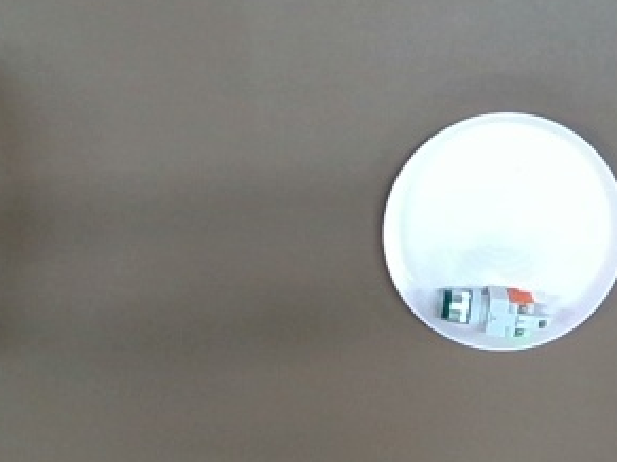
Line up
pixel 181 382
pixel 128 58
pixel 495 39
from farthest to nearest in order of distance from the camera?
pixel 181 382 → pixel 128 58 → pixel 495 39

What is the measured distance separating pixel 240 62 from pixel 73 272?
8.59 inches

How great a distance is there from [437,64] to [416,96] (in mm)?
29

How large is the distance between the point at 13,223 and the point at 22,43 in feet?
0.468

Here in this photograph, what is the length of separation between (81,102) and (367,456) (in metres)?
0.365

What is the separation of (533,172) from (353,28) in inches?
6.87

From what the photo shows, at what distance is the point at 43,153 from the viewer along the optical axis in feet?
2.182

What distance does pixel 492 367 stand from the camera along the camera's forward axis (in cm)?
65.2

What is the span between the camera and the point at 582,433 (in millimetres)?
653

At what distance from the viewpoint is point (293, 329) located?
2.188 feet

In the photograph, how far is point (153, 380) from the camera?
691mm

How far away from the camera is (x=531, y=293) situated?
0.627m

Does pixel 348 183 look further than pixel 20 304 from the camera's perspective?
No

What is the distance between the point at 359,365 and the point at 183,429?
0.158 meters

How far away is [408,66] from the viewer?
615 millimetres

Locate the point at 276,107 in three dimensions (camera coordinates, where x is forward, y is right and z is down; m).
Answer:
(0.634, -0.023, -0.096)

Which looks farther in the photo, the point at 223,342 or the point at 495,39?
the point at 223,342

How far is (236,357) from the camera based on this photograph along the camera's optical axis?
678 mm

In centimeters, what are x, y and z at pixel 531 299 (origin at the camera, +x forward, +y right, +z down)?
(62.1, 17.2, 5.3)

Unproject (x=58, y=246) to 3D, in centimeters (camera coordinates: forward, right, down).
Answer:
(67.8, -19.9, 1.2)

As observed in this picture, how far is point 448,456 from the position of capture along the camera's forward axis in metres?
0.671

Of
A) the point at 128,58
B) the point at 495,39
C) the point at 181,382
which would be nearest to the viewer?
the point at 495,39
